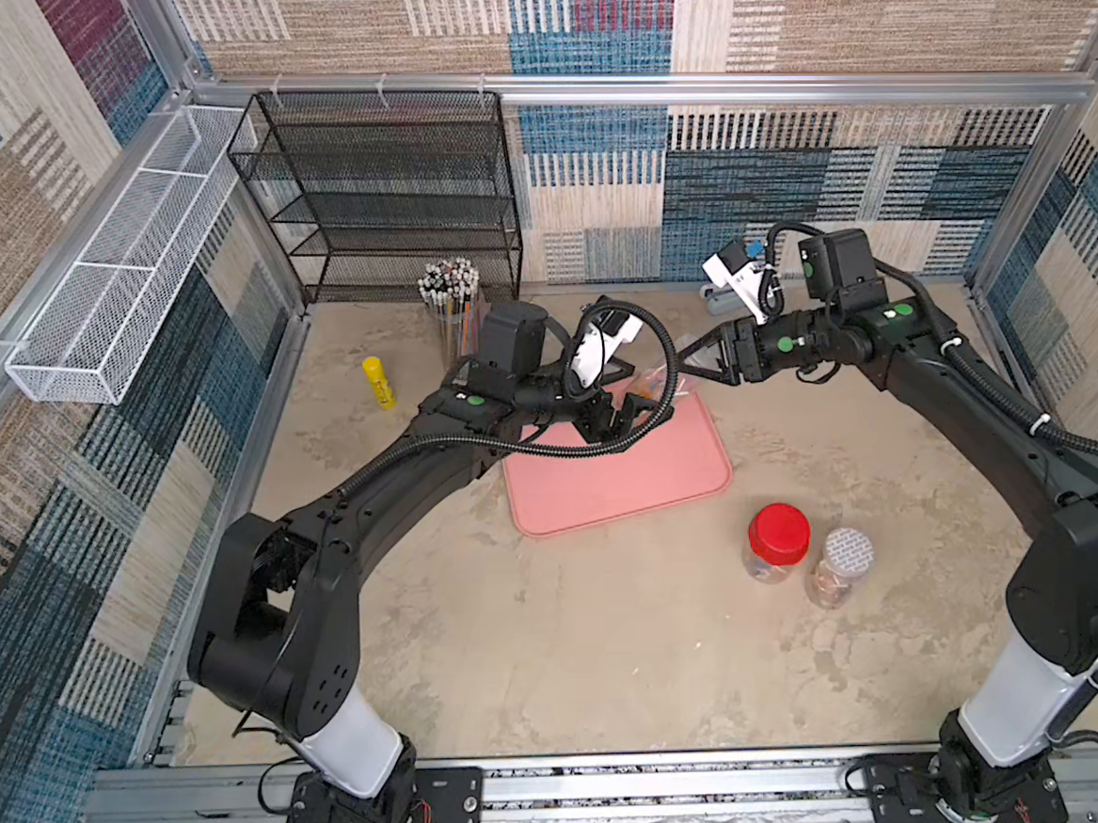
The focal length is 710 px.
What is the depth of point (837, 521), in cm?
95.7
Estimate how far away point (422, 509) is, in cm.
57.0
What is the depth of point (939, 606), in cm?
88.7
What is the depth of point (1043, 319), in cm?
110.6
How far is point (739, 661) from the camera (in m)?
0.856
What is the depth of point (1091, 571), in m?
0.460
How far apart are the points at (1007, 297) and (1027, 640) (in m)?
0.834
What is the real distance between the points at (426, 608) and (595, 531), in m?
0.231
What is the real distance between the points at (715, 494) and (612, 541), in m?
0.155
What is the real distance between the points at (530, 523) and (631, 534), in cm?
13.7
